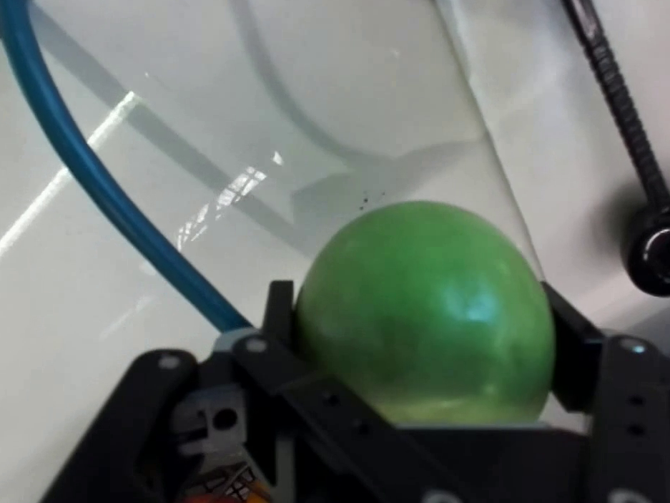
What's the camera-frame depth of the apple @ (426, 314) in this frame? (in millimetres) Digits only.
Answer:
122
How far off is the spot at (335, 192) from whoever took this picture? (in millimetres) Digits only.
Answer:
200
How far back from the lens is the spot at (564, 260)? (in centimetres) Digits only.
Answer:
23.8
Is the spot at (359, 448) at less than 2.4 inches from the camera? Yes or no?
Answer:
no
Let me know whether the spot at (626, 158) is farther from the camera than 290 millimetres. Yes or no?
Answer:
no
